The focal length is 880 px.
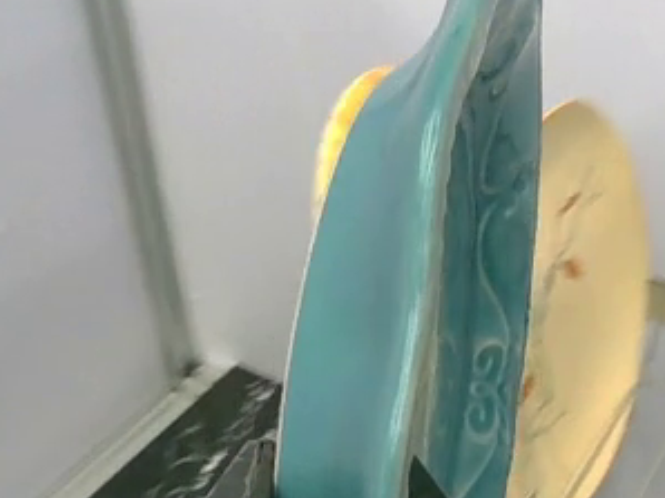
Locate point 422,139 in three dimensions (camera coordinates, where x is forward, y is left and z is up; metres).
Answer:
(0.123, -0.012, 0.015)

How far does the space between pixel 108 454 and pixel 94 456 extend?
26mm

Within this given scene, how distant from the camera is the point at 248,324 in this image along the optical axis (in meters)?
0.99

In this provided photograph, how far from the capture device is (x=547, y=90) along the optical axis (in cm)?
65.2

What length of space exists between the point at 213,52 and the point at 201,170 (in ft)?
0.44

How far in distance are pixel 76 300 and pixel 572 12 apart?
1.862 ft

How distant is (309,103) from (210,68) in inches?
4.30

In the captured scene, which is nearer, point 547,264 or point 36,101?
point 547,264

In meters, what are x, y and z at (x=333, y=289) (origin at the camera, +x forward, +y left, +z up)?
(0.123, 0.000, -0.006)

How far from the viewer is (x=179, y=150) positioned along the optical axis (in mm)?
910

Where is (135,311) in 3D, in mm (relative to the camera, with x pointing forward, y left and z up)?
(994, 225, -72)

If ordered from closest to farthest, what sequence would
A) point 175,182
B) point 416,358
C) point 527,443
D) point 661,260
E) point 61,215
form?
point 416,358 → point 527,443 → point 661,260 → point 61,215 → point 175,182

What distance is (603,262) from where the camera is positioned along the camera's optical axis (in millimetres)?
468

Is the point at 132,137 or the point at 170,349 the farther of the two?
the point at 170,349

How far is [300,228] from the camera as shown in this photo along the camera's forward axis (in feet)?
2.85

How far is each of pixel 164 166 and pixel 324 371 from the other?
842 millimetres

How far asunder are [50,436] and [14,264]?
0.21 m

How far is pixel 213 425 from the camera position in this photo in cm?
95.5

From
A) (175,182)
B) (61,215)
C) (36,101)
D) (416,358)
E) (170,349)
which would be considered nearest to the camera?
(416,358)

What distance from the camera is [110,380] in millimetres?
989

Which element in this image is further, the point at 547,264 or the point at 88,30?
the point at 88,30

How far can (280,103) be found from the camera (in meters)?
0.80

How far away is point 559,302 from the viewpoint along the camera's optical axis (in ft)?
1.46
